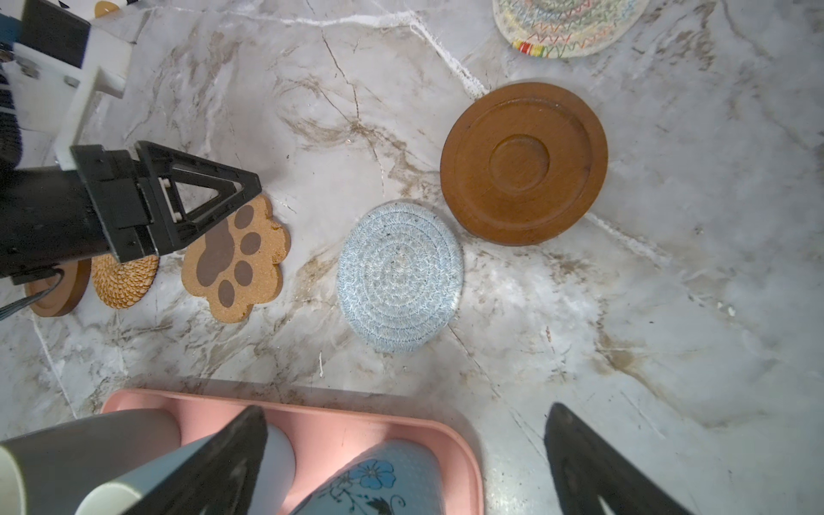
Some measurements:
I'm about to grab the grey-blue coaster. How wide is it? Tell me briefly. Just about 10.1 cm.
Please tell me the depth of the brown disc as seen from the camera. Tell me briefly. That's 20.4 cm.
